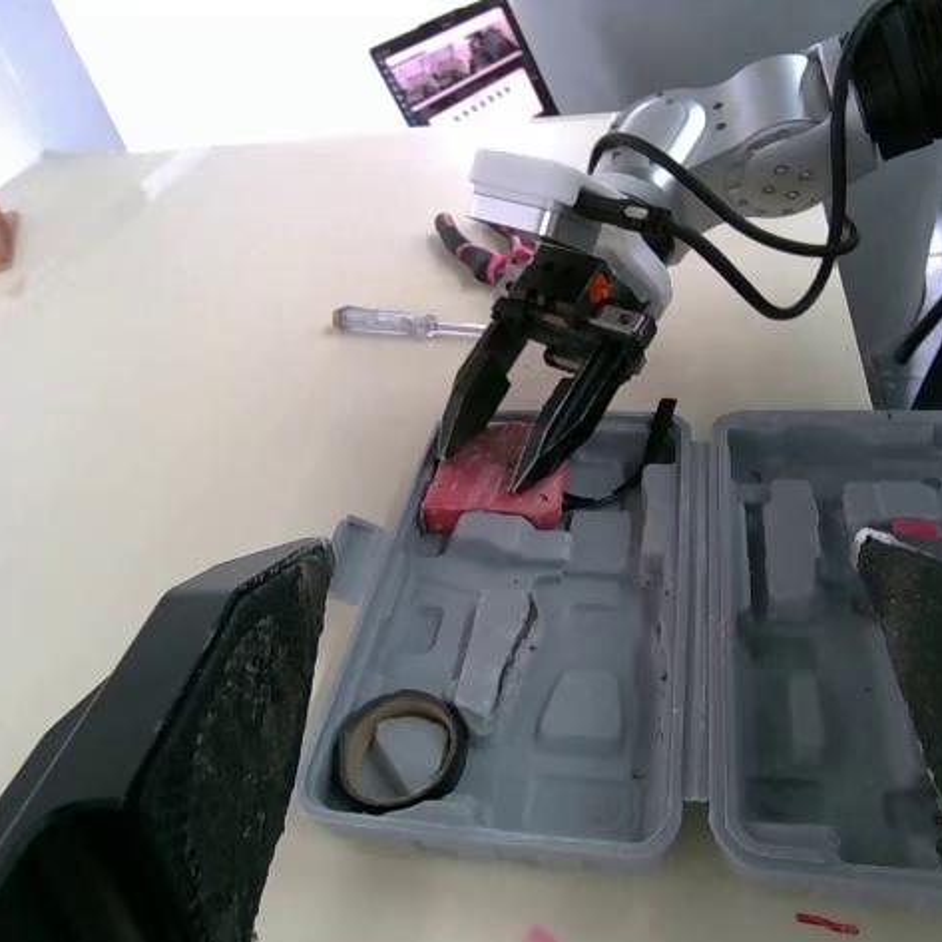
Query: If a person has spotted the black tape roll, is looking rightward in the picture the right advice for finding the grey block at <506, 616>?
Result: yes
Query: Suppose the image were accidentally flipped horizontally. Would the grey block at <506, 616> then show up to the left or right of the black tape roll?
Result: left
